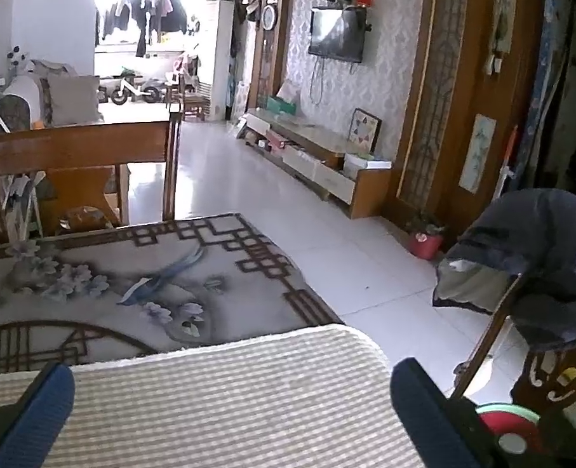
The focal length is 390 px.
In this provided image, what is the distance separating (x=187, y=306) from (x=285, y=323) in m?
0.14

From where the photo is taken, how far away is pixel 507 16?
1766 mm

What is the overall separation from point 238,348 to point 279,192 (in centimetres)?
256.9

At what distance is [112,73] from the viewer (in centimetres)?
468.0

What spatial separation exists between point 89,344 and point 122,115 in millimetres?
4538

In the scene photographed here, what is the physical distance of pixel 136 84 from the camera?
4.92m

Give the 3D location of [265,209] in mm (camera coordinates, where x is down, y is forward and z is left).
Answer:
(-172, 2704, 157)

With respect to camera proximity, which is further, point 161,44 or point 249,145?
point 161,44

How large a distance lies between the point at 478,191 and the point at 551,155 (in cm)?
95.6

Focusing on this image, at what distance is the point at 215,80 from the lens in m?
4.74

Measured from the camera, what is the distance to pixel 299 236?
240.6 cm

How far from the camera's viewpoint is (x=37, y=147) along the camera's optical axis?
2.007ft

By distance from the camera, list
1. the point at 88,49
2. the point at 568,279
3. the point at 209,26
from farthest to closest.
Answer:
1. the point at 209,26
2. the point at 88,49
3. the point at 568,279

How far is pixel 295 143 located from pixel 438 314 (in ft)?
6.36

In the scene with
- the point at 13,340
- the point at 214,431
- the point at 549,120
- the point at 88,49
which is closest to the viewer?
the point at 214,431

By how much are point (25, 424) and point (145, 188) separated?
2.87 metres

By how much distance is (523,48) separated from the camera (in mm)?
1762

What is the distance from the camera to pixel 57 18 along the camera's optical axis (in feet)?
8.57

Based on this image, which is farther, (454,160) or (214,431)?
(454,160)

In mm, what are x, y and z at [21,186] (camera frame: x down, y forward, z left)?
(-208, 1302, 1062)

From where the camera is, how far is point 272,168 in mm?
3480

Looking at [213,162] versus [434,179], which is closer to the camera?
[434,179]

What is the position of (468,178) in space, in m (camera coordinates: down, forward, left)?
(-0.352, 2.267, -1.143)
